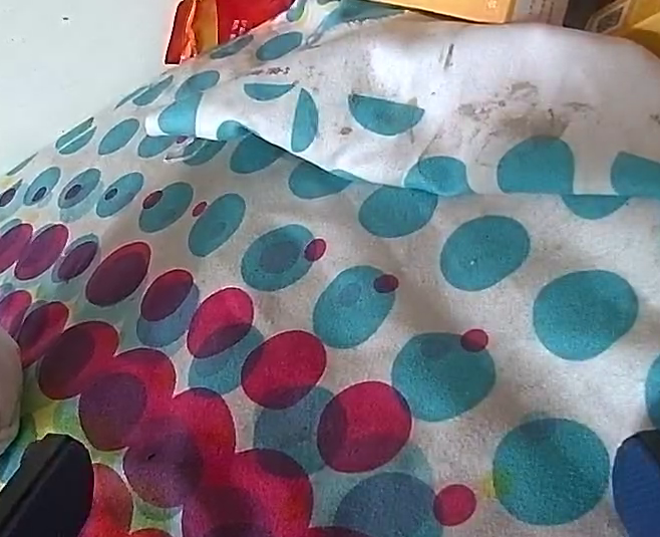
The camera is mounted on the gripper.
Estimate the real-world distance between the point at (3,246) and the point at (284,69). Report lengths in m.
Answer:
About 0.169 m apart.
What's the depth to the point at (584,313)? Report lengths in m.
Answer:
The camera is 0.132 m from the point at (584,313).
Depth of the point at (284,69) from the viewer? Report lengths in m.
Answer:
The camera is 0.197 m from the point at (284,69).
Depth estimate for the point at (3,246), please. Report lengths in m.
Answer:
Looks like 0.269 m.
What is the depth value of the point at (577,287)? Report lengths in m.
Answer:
The point at (577,287) sits about 0.137 m away.
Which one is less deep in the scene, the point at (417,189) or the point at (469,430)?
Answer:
The point at (469,430).
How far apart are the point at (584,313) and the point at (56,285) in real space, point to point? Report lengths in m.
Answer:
Looks like 0.191 m.
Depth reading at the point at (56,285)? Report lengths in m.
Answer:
Roughly 0.227 m.
